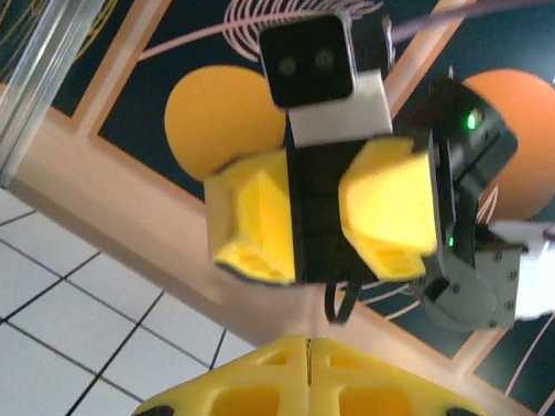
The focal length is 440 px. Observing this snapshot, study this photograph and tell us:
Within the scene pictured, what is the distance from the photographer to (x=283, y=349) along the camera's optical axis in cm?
8.4

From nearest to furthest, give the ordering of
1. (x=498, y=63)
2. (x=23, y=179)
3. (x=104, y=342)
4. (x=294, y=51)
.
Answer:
1. (x=294, y=51)
2. (x=104, y=342)
3. (x=498, y=63)
4. (x=23, y=179)

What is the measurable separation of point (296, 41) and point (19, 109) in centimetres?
57.2

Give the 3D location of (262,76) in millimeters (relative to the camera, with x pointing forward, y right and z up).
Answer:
(620, -21, 188)

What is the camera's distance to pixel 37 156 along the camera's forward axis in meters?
0.669

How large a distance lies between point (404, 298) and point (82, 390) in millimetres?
470

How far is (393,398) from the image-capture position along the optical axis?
7.0cm

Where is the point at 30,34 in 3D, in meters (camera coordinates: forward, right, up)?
(0.583, -0.325, 0.229)

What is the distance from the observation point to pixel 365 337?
69.8 cm

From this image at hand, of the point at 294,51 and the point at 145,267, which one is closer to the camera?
the point at 294,51

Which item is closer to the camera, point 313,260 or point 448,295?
point 313,260

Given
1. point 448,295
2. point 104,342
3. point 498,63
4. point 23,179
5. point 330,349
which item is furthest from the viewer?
point 23,179

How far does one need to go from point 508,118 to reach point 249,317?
494 mm

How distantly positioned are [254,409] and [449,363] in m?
0.723

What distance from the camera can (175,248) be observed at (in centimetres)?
68.7

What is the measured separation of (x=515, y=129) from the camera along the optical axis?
2.004ft

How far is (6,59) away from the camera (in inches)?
22.52

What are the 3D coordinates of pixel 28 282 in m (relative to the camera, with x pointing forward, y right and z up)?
(0.474, -0.264, -0.079)

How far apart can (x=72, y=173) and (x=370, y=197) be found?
64.0 cm

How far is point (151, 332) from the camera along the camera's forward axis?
20.36 inches

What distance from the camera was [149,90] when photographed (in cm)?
63.6

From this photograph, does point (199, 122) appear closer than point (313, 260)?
No
